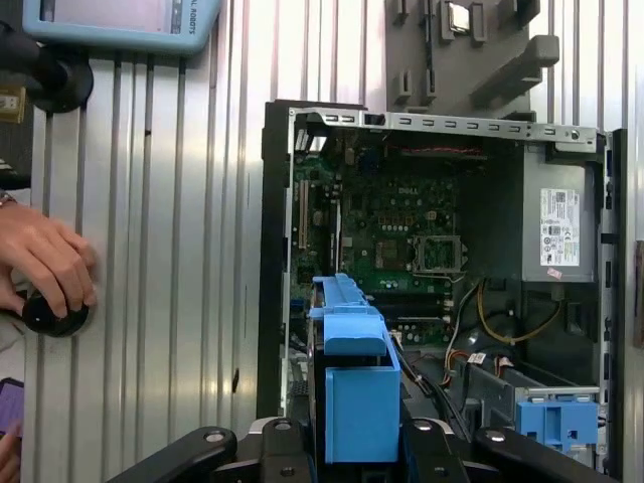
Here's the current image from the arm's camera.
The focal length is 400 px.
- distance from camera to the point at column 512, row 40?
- 56.1 centimetres
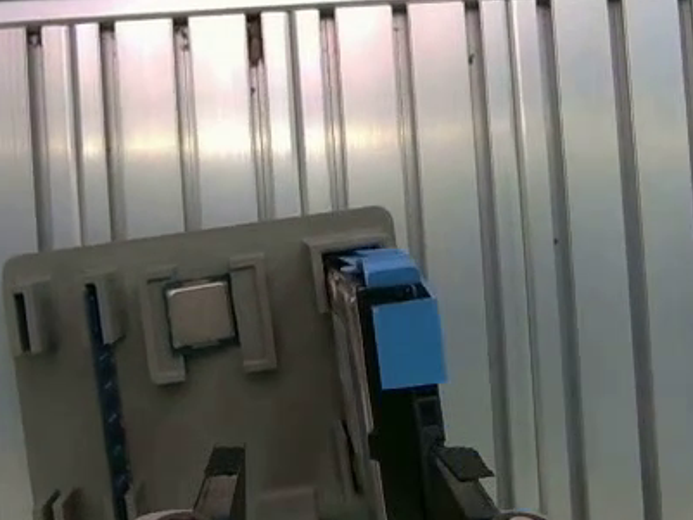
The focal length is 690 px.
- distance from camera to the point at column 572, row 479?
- 39.0 centimetres
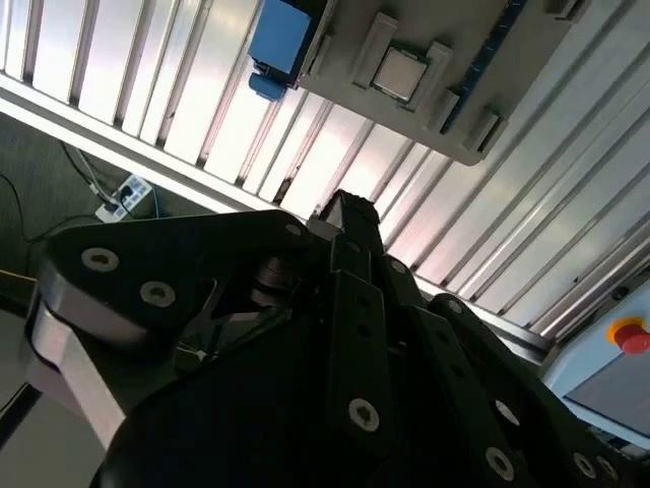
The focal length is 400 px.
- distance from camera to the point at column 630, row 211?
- 38.2 centimetres
